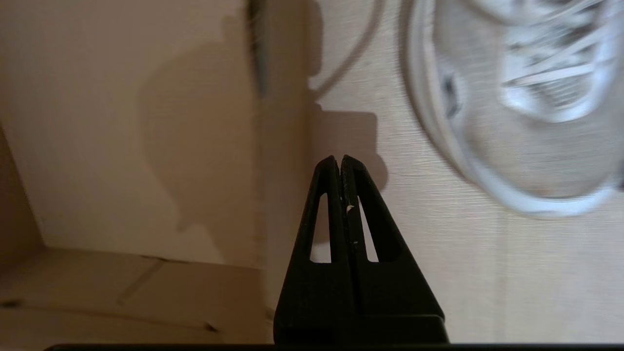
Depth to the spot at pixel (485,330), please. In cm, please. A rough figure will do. Depth: 28 cm.
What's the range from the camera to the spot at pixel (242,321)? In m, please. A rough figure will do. Estimated at 0.23 m.
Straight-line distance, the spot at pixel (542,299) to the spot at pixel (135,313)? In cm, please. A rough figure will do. About 33 cm apart.
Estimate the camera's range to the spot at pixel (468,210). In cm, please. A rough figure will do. Approximately 25 cm.
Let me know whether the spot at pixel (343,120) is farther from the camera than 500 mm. No
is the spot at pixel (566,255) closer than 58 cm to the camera Yes
